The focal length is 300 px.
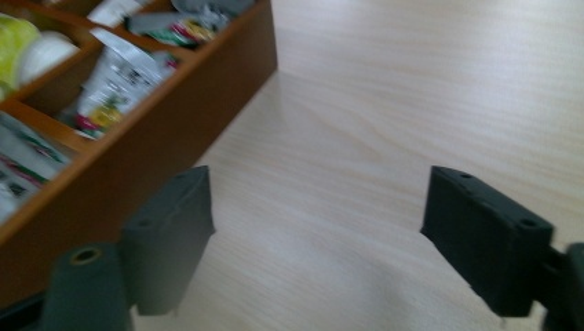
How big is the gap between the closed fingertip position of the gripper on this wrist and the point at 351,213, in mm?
43

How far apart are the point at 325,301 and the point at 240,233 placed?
50mm

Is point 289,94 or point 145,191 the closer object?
point 145,191

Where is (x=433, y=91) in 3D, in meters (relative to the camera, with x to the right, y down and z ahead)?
(0.092, -0.048, 0.192)

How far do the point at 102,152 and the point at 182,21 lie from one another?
0.321ft

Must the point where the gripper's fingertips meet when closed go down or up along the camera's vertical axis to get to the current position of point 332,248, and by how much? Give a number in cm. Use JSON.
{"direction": "down", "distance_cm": 3.0}

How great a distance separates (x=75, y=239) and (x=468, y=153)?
0.191 m

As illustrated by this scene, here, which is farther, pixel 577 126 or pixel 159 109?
pixel 577 126

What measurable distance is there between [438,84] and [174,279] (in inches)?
7.70

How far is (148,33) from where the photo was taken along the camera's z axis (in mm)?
166

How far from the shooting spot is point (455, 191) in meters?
0.079

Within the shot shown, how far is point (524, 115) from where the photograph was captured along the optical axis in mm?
176

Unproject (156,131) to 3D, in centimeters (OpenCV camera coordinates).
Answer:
(-6.0, -1.6, 13.3)

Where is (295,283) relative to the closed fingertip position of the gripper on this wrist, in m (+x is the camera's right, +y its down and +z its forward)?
(-0.007, 0.043, 0.018)

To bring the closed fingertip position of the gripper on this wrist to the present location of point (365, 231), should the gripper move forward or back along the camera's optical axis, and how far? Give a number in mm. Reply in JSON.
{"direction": "forward", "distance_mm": 29}

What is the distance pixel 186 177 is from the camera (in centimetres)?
8.5

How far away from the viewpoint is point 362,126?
17.9cm

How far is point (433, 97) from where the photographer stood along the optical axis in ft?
0.621

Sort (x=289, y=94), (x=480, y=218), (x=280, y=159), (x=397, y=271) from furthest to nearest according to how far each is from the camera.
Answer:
(x=289, y=94)
(x=280, y=159)
(x=397, y=271)
(x=480, y=218)

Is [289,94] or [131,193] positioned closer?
[131,193]

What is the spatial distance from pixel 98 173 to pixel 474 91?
21.2 centimetres

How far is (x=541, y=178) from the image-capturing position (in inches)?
5.96

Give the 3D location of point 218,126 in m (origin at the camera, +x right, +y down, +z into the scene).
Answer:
(-0.043, -0.024, 0.175)

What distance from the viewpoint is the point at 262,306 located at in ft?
0.412

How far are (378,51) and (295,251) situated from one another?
0.161m

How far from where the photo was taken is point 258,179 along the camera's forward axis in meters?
0.162

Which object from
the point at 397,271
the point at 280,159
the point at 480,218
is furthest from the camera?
the point at 280,159
